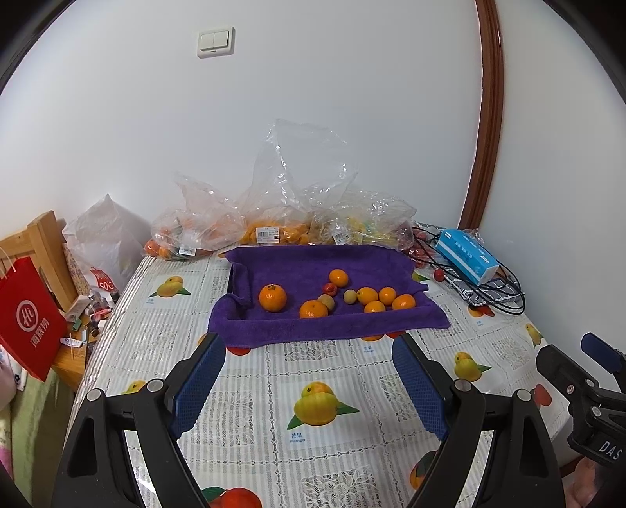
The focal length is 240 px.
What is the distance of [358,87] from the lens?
0.462m

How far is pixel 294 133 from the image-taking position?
15.76 inches

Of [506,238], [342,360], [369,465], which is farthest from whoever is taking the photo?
[506,238]

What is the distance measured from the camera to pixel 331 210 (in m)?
0.489

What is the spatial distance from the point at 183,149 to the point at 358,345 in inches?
23.56

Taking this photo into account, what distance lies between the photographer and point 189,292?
0.404 meters

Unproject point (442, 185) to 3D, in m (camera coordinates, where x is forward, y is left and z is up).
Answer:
(0.639, -0.419, 0.272)

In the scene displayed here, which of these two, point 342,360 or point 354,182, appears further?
point 354,182

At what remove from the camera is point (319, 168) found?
0.445 m

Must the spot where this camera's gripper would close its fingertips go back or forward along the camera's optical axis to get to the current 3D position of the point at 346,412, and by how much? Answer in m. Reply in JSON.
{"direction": "forward", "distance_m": 0.119}

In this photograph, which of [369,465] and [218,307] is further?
[218,307]

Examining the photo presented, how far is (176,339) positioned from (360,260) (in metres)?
0.392

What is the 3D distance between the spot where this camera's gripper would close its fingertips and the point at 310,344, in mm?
221

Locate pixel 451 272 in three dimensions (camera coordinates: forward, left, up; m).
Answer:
(0.490, -0.330, -0.004)

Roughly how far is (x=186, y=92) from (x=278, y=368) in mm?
634

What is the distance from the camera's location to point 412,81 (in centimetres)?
45.1

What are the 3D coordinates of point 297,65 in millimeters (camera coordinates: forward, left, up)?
(415, 28, 492)

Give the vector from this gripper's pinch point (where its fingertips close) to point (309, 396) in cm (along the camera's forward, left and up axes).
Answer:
(13.7, 0.0, -11.9)

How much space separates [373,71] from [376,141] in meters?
0.203

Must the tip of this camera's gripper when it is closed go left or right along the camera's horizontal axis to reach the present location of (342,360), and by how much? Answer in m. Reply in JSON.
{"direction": "right", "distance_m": 0.047}

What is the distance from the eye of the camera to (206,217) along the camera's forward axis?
0.427 m

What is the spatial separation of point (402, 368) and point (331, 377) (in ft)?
0.710

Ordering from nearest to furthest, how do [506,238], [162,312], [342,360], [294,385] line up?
1. [294,385]
2. [342,360]
3. [162,312]
4. [506,238]

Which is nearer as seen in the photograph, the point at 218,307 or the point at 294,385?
the point at 294,385

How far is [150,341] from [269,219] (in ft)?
1.128

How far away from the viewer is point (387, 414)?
0.245 meters

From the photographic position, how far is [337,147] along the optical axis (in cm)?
43.7
